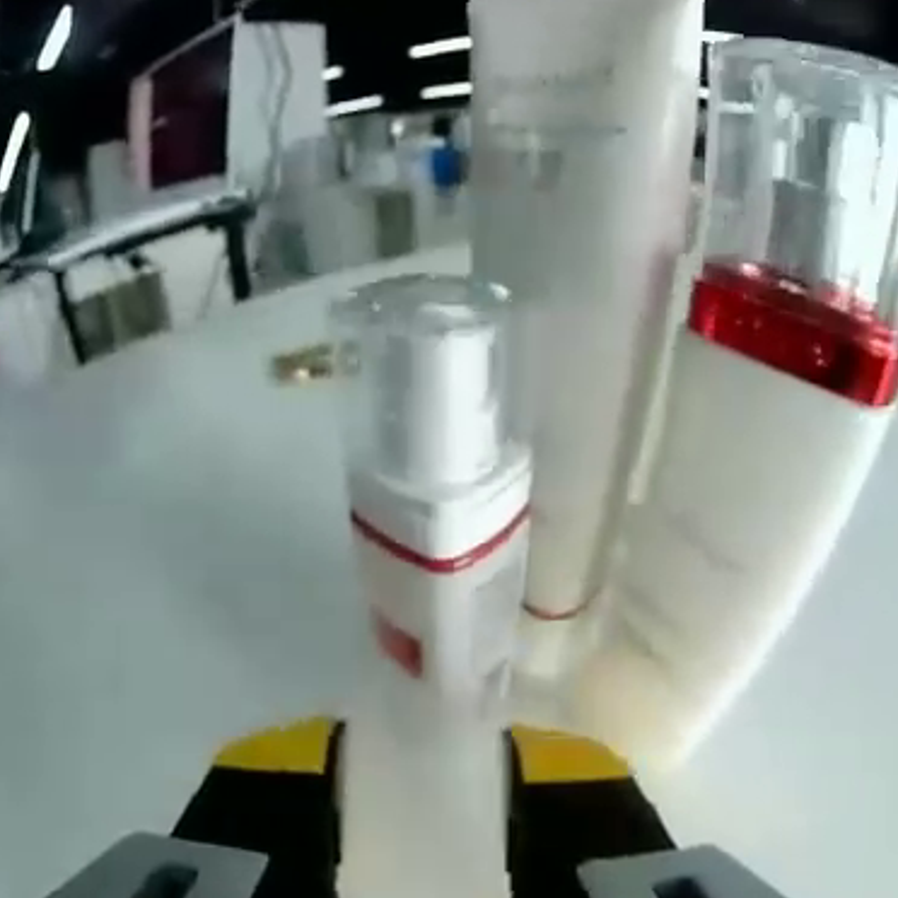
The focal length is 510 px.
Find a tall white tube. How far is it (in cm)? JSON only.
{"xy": [585, 249], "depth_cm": 8.3}
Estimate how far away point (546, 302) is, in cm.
9.4
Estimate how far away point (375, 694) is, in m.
0.152
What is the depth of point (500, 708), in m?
0.146
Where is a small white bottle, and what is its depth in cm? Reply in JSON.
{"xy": [426, 343], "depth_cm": 6.9}
